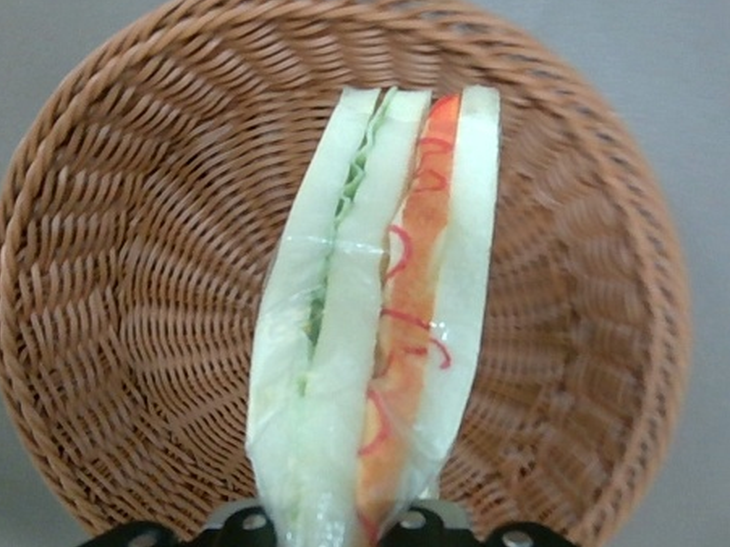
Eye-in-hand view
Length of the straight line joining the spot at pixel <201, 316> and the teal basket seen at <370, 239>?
no teal basket visible
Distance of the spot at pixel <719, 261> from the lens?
0.285 meters
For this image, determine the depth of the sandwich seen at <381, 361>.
0.130 meters
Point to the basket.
<122, 280>
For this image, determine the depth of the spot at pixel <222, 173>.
0.292 meters
